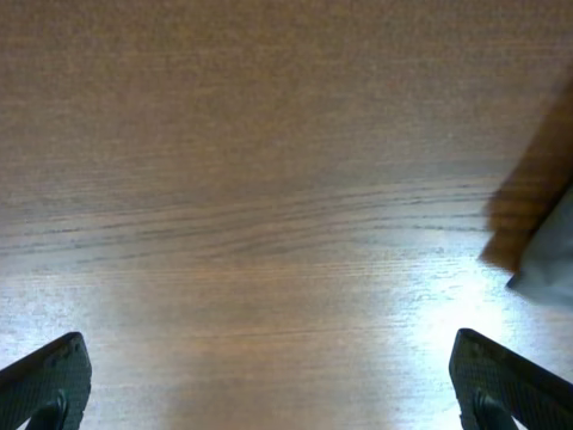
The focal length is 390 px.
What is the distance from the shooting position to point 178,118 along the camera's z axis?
206 mm

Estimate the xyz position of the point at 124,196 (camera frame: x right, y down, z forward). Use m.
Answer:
(-0.093, -0.011, 0.220)

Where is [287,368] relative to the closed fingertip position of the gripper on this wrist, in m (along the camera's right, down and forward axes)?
(0.005, 0.076, 0.181)

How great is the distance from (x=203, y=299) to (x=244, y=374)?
70mm

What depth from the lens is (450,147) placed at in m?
0.22

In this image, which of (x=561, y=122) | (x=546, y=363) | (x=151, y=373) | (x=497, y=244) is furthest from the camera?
(x=546, y=363)

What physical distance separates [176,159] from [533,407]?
0.626 ft

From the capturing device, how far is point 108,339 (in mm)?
256

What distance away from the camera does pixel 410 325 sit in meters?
0.27

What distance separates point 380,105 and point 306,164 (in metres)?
0.05

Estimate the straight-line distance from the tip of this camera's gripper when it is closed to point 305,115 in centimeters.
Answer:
14.6

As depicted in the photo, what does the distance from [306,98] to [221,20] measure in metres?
0.06

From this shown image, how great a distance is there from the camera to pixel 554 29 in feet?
0.67

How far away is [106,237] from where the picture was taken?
22.8cm

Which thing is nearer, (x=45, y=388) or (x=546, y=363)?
(x=45, y=388)

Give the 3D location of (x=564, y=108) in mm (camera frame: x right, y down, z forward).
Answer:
(155, -60, 219)

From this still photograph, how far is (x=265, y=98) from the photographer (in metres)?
0.21

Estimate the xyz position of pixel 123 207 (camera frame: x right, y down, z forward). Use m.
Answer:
(-0.095, -0.004, 0.222)

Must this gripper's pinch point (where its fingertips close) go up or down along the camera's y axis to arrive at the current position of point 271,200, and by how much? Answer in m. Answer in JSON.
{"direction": "up", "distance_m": 0.043}

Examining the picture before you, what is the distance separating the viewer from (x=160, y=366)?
26.8 centimetres

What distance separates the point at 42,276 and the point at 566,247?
0.31 metres

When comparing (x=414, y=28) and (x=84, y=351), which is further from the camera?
(x=414, y=28)

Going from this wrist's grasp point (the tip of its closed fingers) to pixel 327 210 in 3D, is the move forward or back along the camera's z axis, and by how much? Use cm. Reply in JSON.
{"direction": "forward", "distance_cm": 13.7}

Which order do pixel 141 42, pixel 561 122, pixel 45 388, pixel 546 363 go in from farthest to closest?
pixel 546 363, pixel 561 122, pixel 141 42, pixel 45 388

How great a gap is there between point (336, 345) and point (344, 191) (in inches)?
4.48

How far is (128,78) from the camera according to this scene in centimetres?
19.6
